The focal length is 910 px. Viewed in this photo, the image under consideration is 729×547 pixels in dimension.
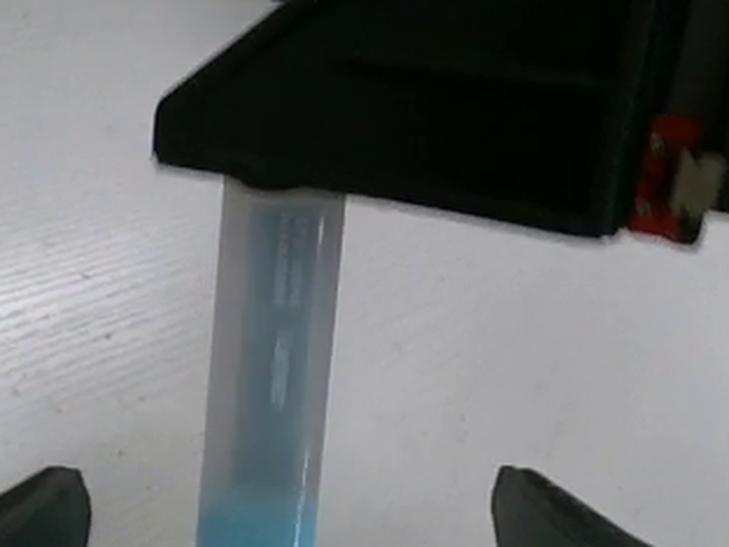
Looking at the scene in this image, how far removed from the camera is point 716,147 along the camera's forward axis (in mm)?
145

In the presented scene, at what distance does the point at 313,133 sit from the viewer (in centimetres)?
16.0

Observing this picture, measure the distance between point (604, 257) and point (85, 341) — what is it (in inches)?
11.06

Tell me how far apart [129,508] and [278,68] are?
18.0cm

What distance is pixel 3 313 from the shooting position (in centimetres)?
29.3

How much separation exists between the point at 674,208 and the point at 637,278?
356mm

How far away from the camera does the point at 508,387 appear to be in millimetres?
404

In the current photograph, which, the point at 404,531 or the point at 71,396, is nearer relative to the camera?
the point at 71,396

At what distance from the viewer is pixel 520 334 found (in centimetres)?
42.2

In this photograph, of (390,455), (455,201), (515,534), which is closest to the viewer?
(515,534)

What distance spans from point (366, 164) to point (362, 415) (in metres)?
0.208

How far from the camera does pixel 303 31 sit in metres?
0.159

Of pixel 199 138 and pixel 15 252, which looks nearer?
pixel 199 138

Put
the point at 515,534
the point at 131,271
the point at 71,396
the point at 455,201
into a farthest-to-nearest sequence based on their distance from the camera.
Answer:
the point at 131,271, the point at 71,396, the point at 455,201, the point at 515,534

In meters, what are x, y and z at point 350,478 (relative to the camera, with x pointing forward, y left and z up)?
(0.339, 0.005, -0.077)

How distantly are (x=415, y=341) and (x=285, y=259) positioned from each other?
0.718 ft

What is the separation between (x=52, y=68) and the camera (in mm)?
344

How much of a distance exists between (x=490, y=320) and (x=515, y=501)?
0.283m

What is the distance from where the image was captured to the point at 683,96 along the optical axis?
0.479 ft

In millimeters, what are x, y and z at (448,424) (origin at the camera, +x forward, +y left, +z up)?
(376, -35, -63)

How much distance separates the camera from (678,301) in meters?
0.499

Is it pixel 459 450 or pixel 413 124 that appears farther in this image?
pixel 459 450

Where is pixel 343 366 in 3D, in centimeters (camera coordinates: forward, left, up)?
(35.9, 0.8, -3.7)
